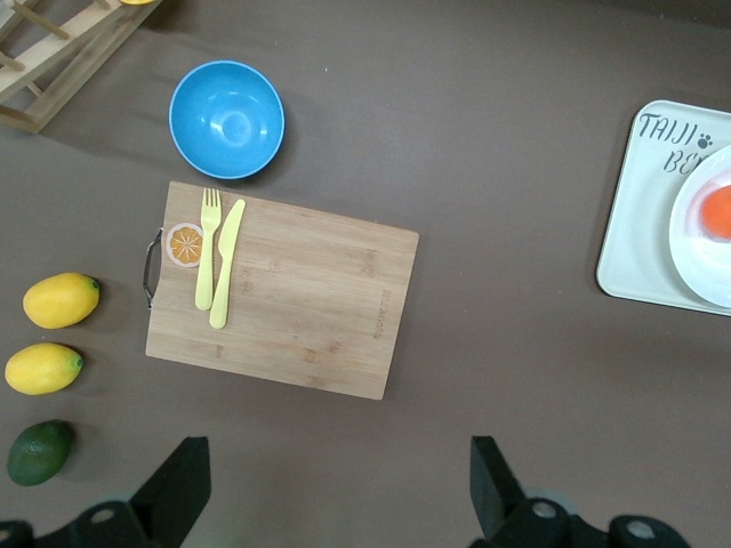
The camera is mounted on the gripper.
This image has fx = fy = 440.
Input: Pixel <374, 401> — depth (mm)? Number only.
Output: 628
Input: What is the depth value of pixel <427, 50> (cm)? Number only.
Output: 56.7
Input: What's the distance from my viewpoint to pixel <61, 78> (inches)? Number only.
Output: 21.2
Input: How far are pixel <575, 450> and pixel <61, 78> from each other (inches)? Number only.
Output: 33.5
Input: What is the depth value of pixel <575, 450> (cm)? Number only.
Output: 64.7
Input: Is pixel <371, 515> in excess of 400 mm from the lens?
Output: Yes
